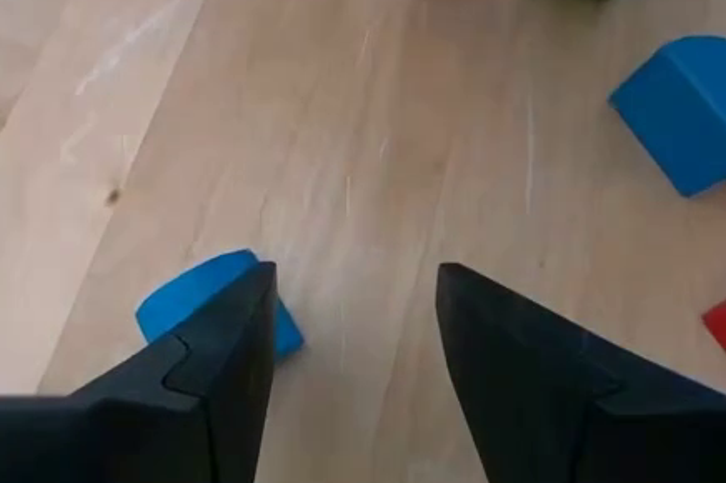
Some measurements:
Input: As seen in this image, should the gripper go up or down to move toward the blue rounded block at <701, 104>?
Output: up
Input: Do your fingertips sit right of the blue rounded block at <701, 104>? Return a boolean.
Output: False
